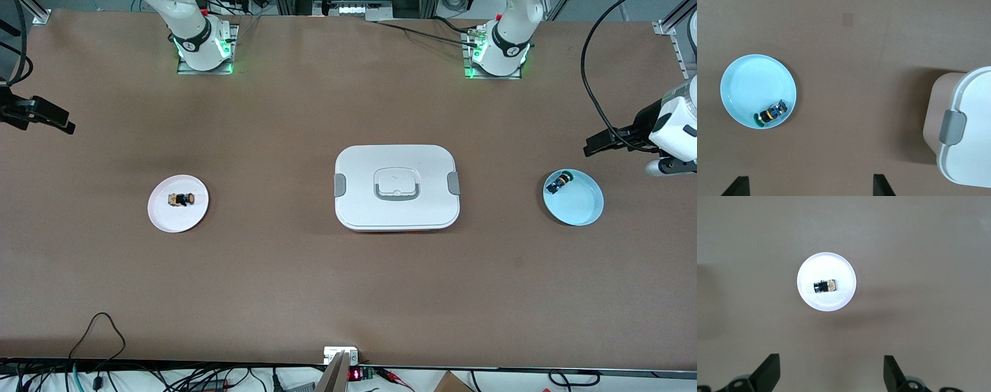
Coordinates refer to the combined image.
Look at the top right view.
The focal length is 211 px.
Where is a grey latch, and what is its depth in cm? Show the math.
Pixel: (952, 126)
Edges: (948, 146), (956, 111)
Span in pixels = sqrt((956 - 948)^2 + (146 - 111)^2) = 36 px
Real span ≈ 6.6 cm
Distance from the camera = focal length * real span / span in pixels = 211 * 6.6 / 36 = 38.7 cm
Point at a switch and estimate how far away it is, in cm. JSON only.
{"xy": [771, 114], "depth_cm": 50.0}
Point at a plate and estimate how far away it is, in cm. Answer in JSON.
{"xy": [749, 83], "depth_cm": 52.1}
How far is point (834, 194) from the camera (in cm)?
59.1
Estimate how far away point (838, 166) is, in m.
0.57
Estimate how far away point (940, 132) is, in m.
0.40
